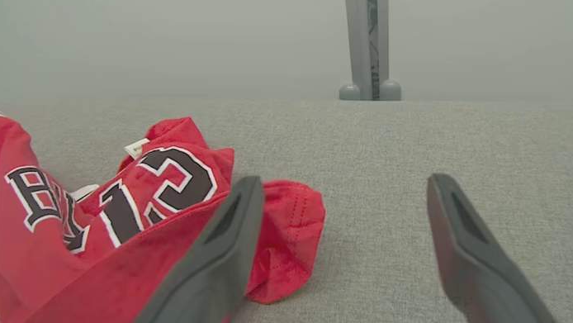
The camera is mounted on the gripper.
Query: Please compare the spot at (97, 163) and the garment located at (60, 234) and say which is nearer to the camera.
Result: The garment located at (60, 234)
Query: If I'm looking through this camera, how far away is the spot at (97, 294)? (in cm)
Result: 18.4 cm
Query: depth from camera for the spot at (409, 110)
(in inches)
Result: 16.4 in
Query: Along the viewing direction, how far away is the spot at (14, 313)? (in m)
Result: 0.217 m
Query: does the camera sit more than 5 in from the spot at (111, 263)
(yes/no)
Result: Yes
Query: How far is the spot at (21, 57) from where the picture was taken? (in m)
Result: 0.883 m
